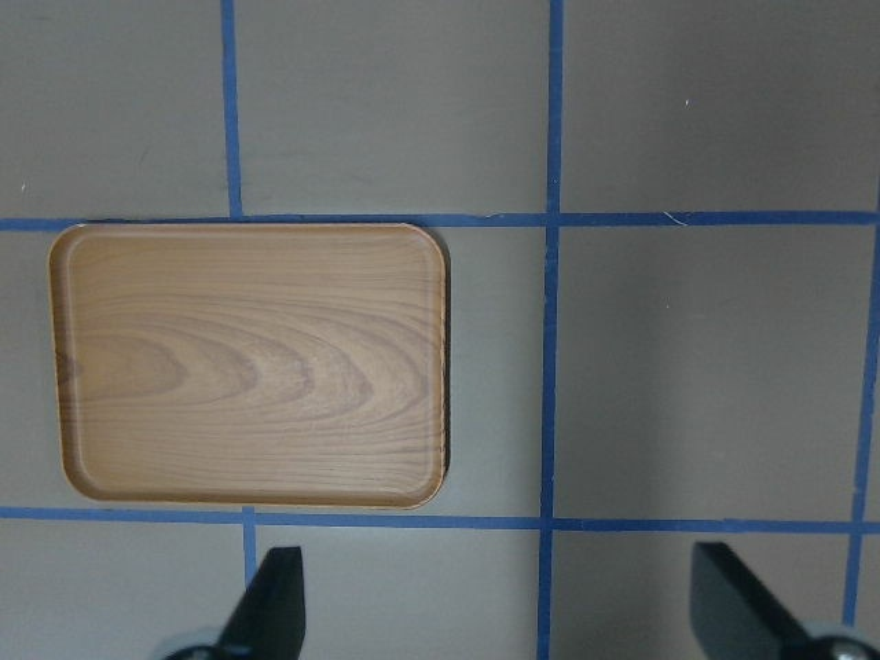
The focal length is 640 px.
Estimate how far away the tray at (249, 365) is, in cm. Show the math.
Physical size ≈ 31.5 cm
Edge pixels: (57, 366), (446, 366)
Size in pixels = 446 − 57 = 389 px
Distance from the camera = focal length × physical size ÷ size in pixels = 640 × 31.5 ÷ 389 = 51.8 cm
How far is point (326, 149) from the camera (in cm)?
48.7
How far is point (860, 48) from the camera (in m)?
0.46
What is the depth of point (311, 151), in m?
0.49
